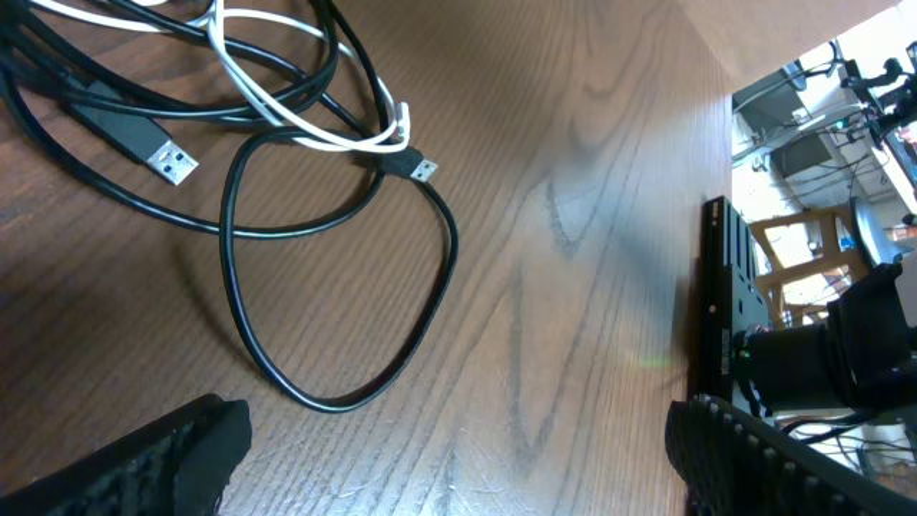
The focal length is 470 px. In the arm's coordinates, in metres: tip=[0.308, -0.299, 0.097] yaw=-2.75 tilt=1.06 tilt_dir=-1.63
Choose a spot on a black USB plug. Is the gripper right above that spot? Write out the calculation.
Black USB plug: at (132, 134)
Going straight down, the gripper lands at: (283, 445)
Offset right in the picture ≈ -0.075 m
Offset up in the picture ≈ 0.099 m
Picture right, in the arm's axes = (cos(yaw), sin(yaw)) = (cos(-2.75), sin(-2.75)) = (-0.924, -0.382)
Picture up, in the arm's axes = (-sin(yaw), cos(yaw)) = (0.382, -0.924)
Move = offset right × picture right + offset up × picture up = -0.075 × (-0.924, -0.382) + 0.099 × (0.382, -0.924) = (0.107, -0.063) m
New position = tip + move = (0.308, -0.299) + (0.107, -0.063) = (0.415, -0.362) m
Length of the move = √(0.107² + (-0.063)²) = 0.124 m
Lined up (within 0.02 m)? 0.124 ≥ 0.02, so no
